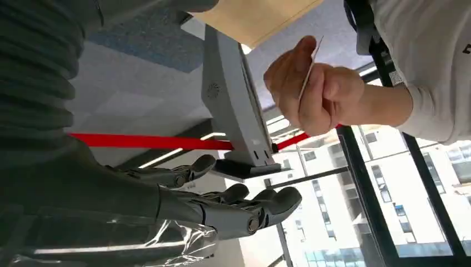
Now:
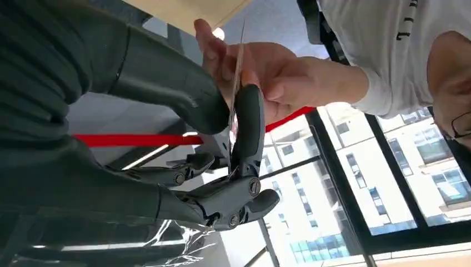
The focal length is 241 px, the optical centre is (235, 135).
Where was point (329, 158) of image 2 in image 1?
[354, 168]
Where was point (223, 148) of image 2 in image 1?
[251, 154]
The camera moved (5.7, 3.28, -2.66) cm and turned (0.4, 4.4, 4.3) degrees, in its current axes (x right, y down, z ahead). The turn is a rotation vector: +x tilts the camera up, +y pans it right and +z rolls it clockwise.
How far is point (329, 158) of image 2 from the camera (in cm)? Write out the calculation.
Same point in image 1: (354, 168)
Lens distortion: small
Corrected for the turn = (354, 168) rotated by (-0.4, -4.4, -4.3) degrees = (334, 161)
Disparity in x = 334 - 329 = 5 px, too small to triangulate
Depth by eye ≈ 303.4 cm
